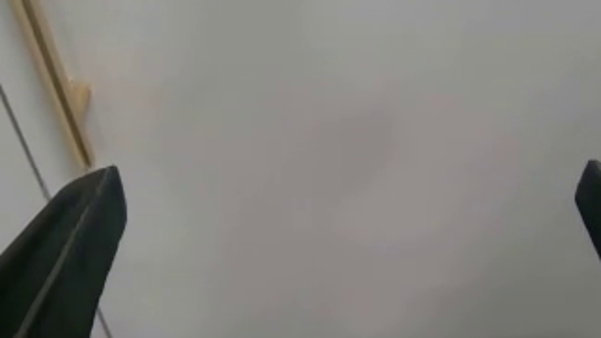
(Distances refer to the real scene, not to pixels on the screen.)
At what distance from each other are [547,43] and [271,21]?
12.6 cm

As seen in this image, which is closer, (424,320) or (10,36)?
(10,36)

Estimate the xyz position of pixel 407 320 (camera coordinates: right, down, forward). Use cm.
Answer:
(7.5, 10.6, 41.5)

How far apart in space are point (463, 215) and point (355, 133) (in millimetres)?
93

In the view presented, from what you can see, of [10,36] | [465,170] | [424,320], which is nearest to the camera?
[10,36]

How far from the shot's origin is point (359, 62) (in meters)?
0.28

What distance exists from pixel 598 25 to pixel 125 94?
0.21 meters

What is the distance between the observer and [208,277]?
0.37 metres

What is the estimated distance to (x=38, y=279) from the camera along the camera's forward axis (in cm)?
9.3

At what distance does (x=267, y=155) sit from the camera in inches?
12.10

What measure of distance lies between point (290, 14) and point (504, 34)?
9.6 centimetres

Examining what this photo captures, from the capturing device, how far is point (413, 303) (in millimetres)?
402

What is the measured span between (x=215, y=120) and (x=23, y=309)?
0.21 m

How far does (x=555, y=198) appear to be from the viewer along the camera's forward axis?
0.34 m

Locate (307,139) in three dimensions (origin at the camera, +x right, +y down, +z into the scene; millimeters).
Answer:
(3, -15, 302)

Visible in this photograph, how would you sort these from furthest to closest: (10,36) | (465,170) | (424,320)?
(424,320), (465,170), (10,36)

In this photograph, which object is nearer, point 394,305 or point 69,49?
point 69,49

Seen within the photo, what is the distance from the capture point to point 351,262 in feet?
1.21

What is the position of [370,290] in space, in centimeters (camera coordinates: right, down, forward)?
(4.6, 7.9, 38.9)

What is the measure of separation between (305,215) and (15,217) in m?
0.16

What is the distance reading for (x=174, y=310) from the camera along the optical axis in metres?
0.39

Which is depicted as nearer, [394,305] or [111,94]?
[111,94]

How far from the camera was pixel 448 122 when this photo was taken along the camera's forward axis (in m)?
0.30
